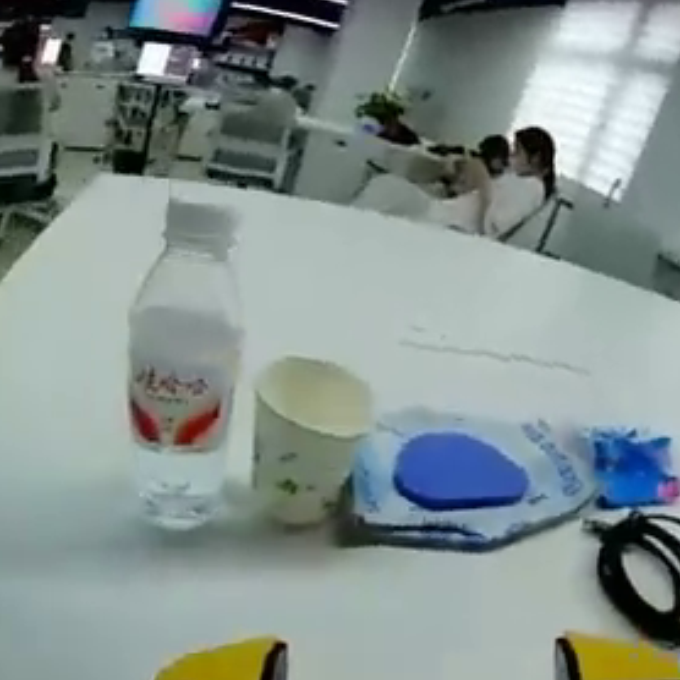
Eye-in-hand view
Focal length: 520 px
the pale paper cup size along longest axis: 3.8 inches.
farther target (the pale paper cup, the small blue wrapper): The small blue wrapper.
depth of the white table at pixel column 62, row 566: 8.5 inches.
